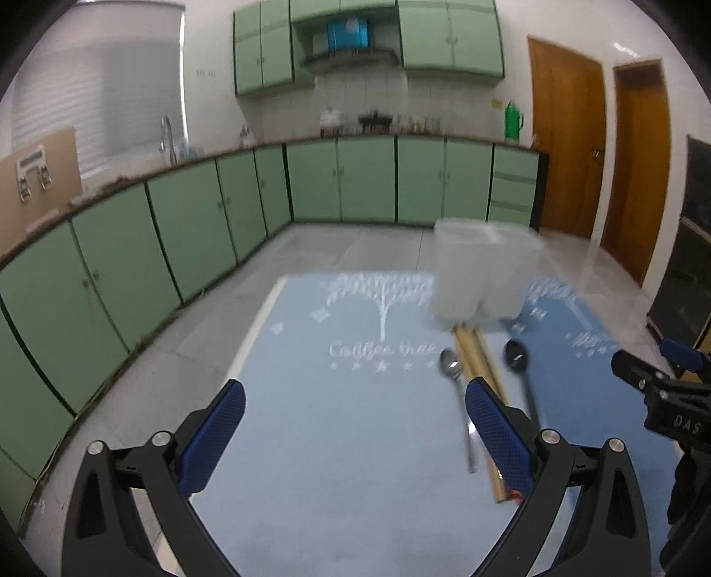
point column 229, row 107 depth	1863 mm
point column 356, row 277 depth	491 mm
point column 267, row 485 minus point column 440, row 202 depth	-1770 mm
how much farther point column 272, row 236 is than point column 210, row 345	1089 mm
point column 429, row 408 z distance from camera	264 mm
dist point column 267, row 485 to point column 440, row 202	2142 mm
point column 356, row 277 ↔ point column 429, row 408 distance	286 mm
